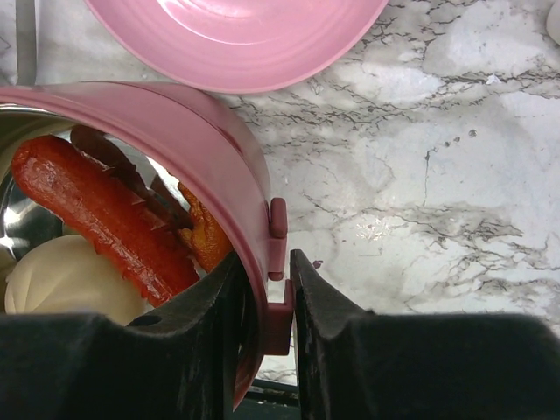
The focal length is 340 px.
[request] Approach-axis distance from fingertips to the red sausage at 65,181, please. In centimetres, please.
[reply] 0.9 centimetres
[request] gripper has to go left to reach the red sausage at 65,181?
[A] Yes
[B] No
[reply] A
